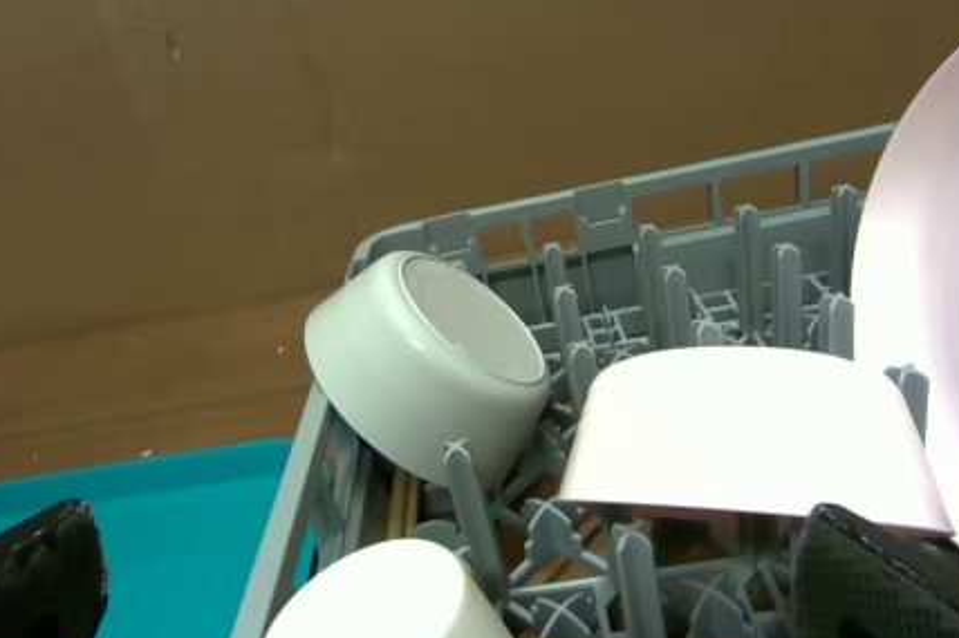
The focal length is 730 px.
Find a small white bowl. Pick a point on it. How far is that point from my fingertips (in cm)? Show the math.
Where the fingertips would meet: at (444, 541), depth ≈ 9.5 cm
Small white bowl: at (424, 354), depth ≈ 28.9 cm
Ahead = object depth − fingertip depth = 28.9 − 9.5 = 19.4 cm
Right of the fingertips ≈ -0.8 cm
Down from the fingertips ≈ -0.3 cm
Distance = √(ahead² + right² + down²) = √(19.4² + (-0.8)² + (-0.3)²) = 19.4 cm
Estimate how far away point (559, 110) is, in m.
0.573
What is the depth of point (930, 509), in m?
0.191
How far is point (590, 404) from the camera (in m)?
0.249
